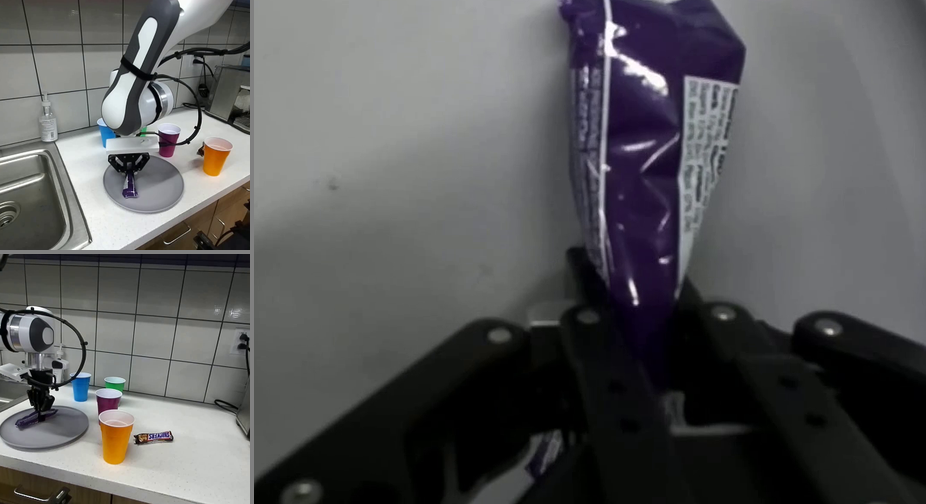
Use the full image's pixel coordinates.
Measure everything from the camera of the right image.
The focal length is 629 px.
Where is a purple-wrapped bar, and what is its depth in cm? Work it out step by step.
Pixel: (641, 124)
Endpoints: (571, 175), (723, 161)
Size in the image = √((723 - 571)² + (175 - 161)²) = 153 px
Physical size ≈ 3.4 cm
Distance from the camera = focal length · physical size / size in the image = 629 · 3.4 / 153 = 14.0 cm
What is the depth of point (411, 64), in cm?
16.2
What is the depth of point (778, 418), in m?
0.09
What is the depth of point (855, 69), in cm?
15.7
